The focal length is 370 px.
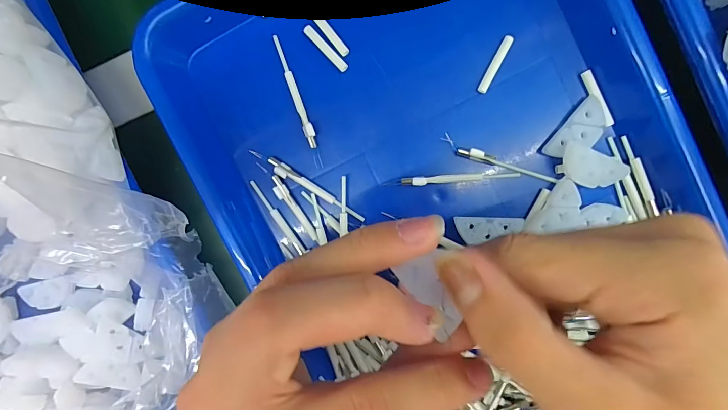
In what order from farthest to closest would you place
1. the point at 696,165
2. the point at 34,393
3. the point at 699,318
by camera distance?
the point at 34,393 > the point at 696,165 > the point at 699,318

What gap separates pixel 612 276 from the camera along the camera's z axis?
10.7 cm

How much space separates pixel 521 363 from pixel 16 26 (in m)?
0.27

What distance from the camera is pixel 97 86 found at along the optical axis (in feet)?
0.76

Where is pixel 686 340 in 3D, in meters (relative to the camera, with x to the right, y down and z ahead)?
(0.086, 0.036, 0.098)

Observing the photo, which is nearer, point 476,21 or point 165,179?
point 476,21

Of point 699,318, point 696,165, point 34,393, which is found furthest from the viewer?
point 34,393

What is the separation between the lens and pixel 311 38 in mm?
218

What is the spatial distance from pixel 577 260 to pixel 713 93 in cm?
14.8

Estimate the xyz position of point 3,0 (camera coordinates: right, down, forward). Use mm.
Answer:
(-181, -102, 184)

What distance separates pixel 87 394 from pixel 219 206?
6.26 inches

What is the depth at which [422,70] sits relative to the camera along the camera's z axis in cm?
21.9

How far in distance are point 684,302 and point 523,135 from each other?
0.465 ft

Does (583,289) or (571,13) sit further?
(571,13)

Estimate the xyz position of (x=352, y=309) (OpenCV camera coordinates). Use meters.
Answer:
(-0.003, 0.028, 0.099)

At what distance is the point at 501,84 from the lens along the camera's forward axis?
21.9 centimetres

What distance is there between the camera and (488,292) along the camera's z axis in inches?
4.31

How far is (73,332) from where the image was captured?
23.0 centimetres

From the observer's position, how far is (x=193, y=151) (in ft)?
0.71

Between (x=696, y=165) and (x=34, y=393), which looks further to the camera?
(x=34, y=393)

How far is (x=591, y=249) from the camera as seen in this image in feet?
0.37

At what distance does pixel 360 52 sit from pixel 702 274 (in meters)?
0.19
